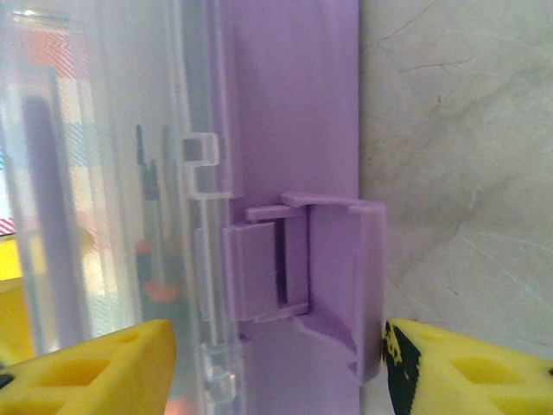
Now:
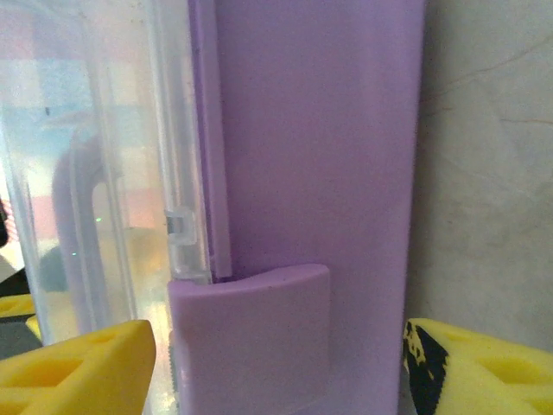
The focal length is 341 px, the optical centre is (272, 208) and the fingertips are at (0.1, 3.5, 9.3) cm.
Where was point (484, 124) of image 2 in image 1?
[387, 77]
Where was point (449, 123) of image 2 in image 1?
[364, 82]
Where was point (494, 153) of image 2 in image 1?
[397, 96]
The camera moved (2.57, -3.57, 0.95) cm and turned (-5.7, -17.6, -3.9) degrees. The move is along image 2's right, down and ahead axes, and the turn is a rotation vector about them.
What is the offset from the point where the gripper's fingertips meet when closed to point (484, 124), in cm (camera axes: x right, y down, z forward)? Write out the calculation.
Same point in image 1: (387, 77)
Lens distortion: small
With the camera's turn undone = (387, 77) rotated by (5.7, 17.6, 3.9) degrees = (545, 21)
Parallax in y = 21 - 124 = -103 px
Pixels from centre = 21 - 208 = -187 px
Depth = (focal length * move down - pixels from centre * move ahead) / parallax = (341 * (-3.57) - (-187) * 0.95) / (-103) = (-1217.37 - (-177.65)) / (-103) = -1039.72 / (-103) = 10.1 cm
Right of the camera = (x - centre x) * depth / focal length = (484 - 272) * 10.1 / 341 = 6.3 cm
Down from the camera = (y - centre y) * depth / focal length = (124 - 208) * 10.1 / 341 = -2.5 cm
Offset = (right, down, depth) - fingertips = (6.3, -2.5, 10.1) - (0.1, 3.5, 9.3) = (6.2, -6.0, 0.8) cm
Is that point where the fingertips would close? no
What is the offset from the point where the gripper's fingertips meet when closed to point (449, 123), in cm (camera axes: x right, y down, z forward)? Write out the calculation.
Same point in image 1: (364, 82)
Lens distortion: small
With the camera's turn undone = (364, 82) rotated by (5.7, 17.6, 3.9) degrees = (511, 30)
Parallax in y = 30 - 123 = -93 px
Pixels from centre = 30 - 208 = -178 px
Depth = (focal length * move down - pixels from centre * move ahead) / parallax = (341 * (-3.57) - (-178) * 0.95) / (-93) = (-1217.37 - (-169.1)) / (-93) = -1048.27 / (-93) = 11.3 cm
Right of the camera = (x - centre x) * depth / focal length = (449 - 272) * 11.3 / 341 = 5.9 cm
Down from the camera = (y - centre y) * depth / focal length = (123 - 208) * 11.3 / 341 = -2.8 cm
Offset = (right, down, depth) - fingertips = (5.9, -2.8, 11.3) - (0.1, 3.5, 9.3) = (5.8, -6.3, 2.0) cm
Is that point where the fingertips would close? no
